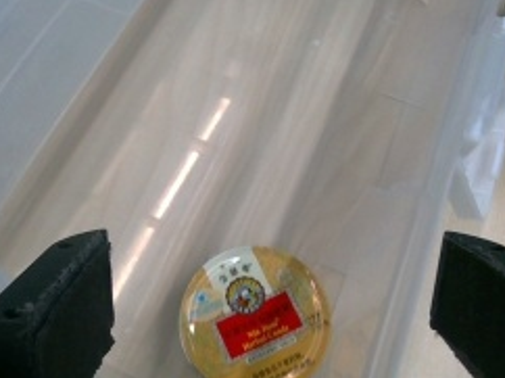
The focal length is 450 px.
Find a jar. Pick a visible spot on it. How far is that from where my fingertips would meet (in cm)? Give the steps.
Where the fingertips would meet: pixel (272, 260), depth ≈ 11.4 cm
Jar: pixel (255, 322), depth ≈ 20.7 cm
Forward = object depth - fingertip depth = 20.7 - 11.4 = 9.3 cm
Right of the fingertips ≈ 0.0 cm
Down from the fingertips ≈ 3.5 cm
Distance = sqrt(forward^2 + right^2 + down^2) = sqrt(9.3^2 + 0.0^2 + 3.5^2) = 9.9 cm
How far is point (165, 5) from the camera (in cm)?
31.2
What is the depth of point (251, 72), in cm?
29.3
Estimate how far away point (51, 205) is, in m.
0.257
